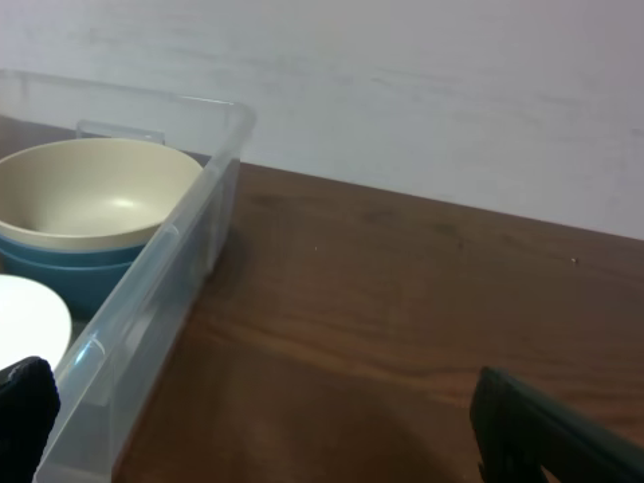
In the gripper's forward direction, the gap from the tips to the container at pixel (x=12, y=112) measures 14.3 in.
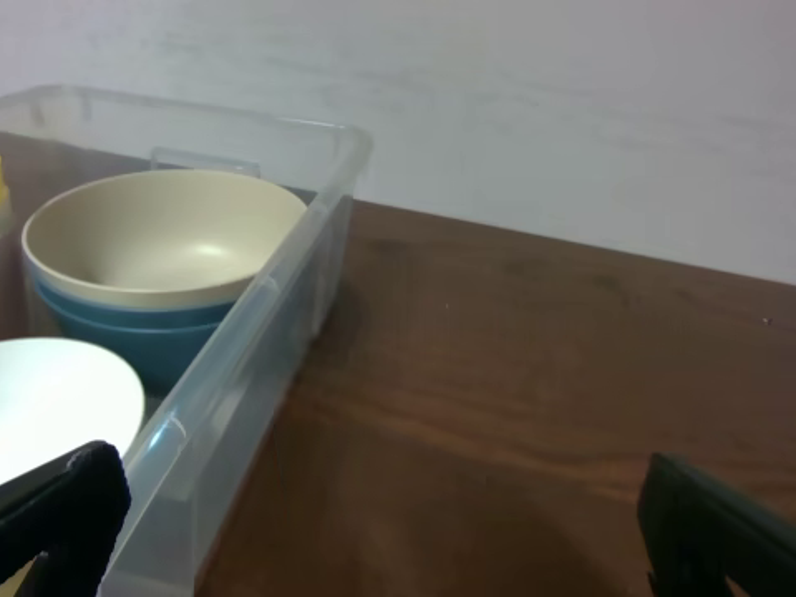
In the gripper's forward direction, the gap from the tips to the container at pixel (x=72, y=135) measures 14.3 in.
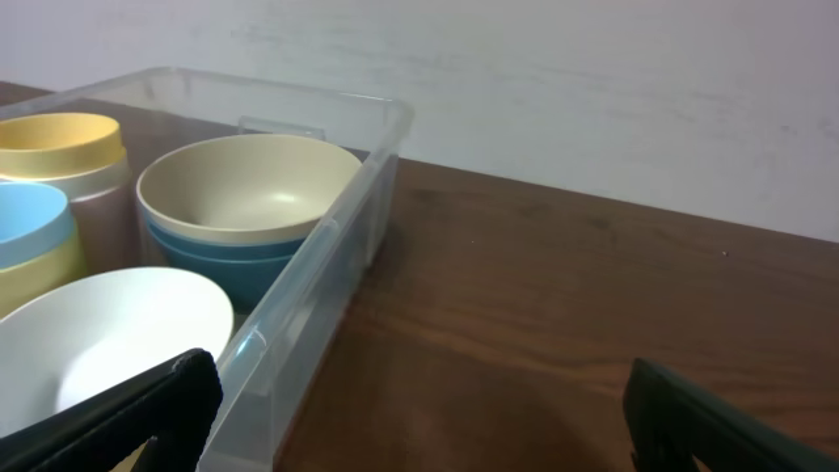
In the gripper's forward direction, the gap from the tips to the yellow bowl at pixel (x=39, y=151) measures 7.4 in.
